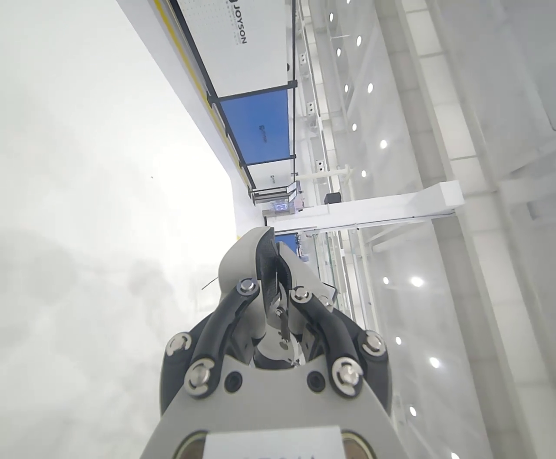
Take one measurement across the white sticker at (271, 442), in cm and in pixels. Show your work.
Real span ≈ 3.4 cm
Opposite edges: (205, 442), (342, 442)
Span in the image = 342 - 205 = 137 px
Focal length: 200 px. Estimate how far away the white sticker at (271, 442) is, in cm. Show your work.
Depth = focal length * real span / span in the image = 200 * 3.4 / 137 = 5.0 cm
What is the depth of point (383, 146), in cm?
373.6
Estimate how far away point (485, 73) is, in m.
2.12
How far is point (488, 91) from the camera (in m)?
2.13
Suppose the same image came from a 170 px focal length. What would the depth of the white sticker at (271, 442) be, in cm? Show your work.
Depth = focal length * real span / span in the image = 170 * 3.4 / 137 = 4.2 cm
